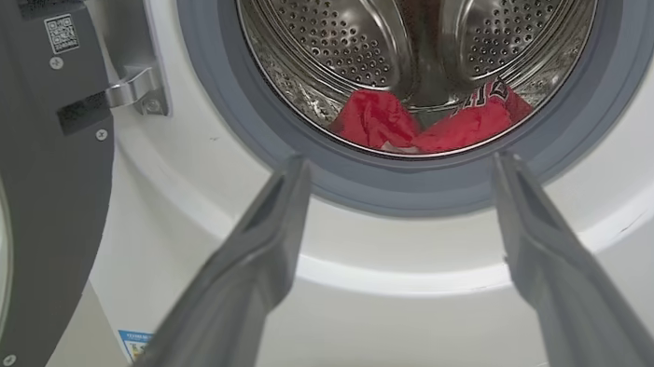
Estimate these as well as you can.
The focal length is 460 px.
Say whether point (363,97) sits closer to the lens than point (506,98) does.
[a] No [b] Yes
a
If I'm looking through this camera, how far away is point (171,366)?
[a] 14 cm [b] 7 cm
b
So how far away from us is point (132,231) in this picture?
[a] 26 cm [b] 45 cm
b
how far away is point (163,155) from the camera in this shot
[a] 86 cm [b] 20 cm [c] 10 cm [d] 42 cm
d
